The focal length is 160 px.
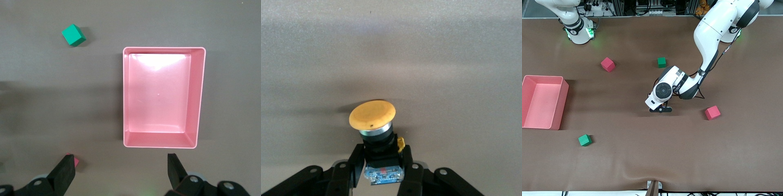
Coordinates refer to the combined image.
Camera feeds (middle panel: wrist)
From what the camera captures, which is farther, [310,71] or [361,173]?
[361,173]

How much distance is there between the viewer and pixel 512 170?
0.20m

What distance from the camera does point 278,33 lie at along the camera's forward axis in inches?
4.77

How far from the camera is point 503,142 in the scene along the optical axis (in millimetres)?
177

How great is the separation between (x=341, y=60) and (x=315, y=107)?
5.2cm

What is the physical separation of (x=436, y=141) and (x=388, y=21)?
0.421 feet

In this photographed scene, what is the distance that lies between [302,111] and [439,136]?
0.14m

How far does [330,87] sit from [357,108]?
31mm

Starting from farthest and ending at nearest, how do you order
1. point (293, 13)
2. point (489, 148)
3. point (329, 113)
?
point (489, 148)
point (329, 113)
point (293, 13)

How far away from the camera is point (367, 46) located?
0.13 meters

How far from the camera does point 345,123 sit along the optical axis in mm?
157

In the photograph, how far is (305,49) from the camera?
12.7cm

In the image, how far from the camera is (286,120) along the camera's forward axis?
0.502 feet

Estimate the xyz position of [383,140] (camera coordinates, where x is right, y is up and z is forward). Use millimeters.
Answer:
(-8, -34, 134)

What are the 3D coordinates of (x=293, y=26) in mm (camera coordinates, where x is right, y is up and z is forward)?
(-76, 56, 120)

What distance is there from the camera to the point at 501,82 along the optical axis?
14.6 centimetres

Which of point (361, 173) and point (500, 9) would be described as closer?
point (500, 9)
